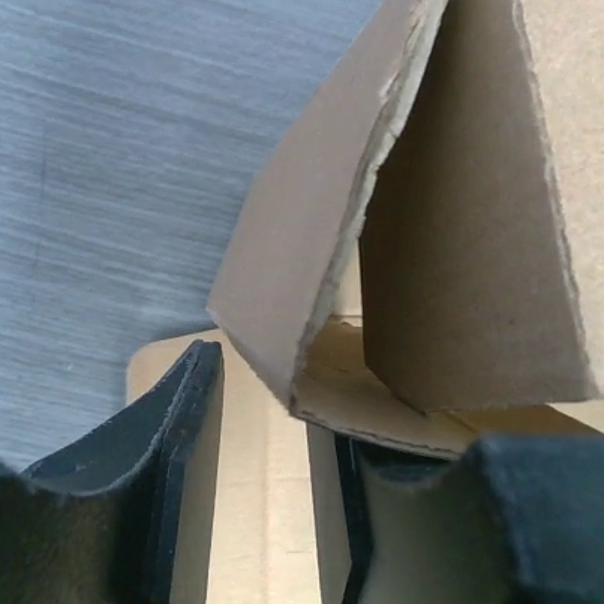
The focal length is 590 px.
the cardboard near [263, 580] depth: 24.4 cm
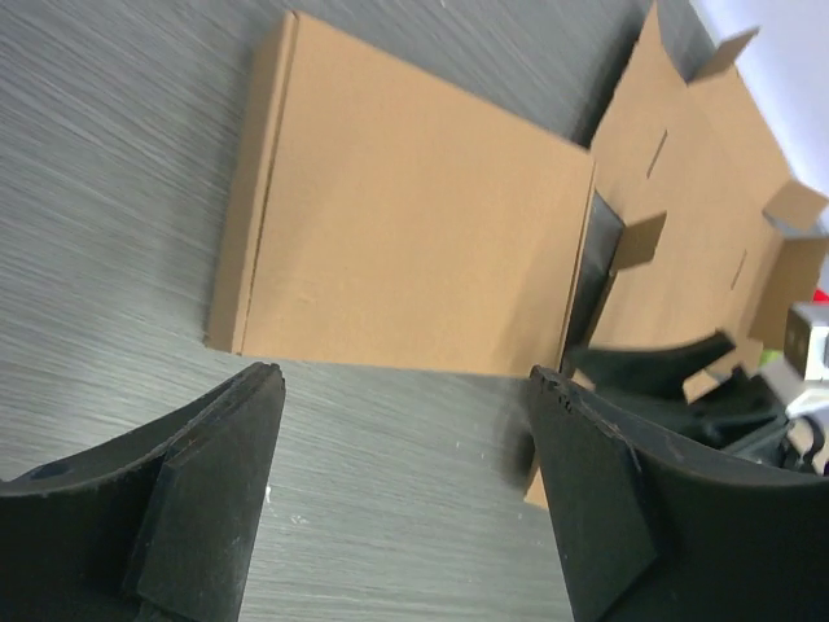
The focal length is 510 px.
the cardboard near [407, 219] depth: 31.1 cm
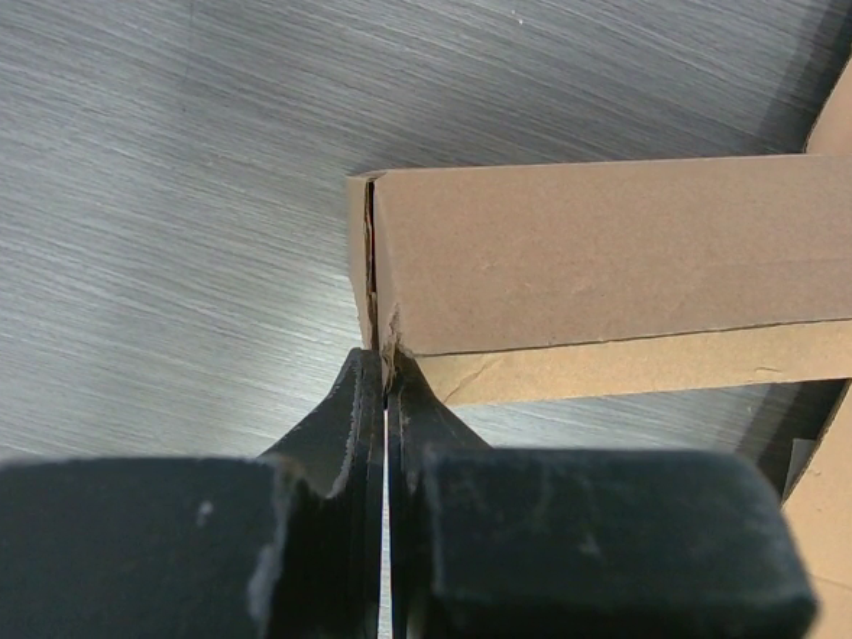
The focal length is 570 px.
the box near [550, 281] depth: 15.0 cm
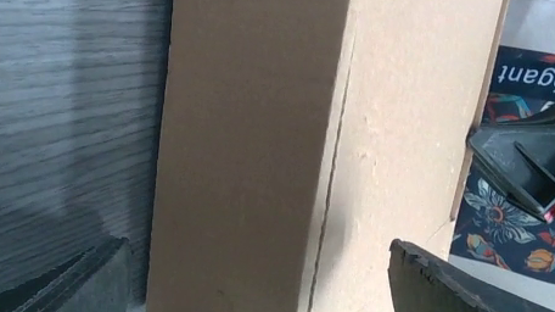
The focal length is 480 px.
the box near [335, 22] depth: 11.9 cm
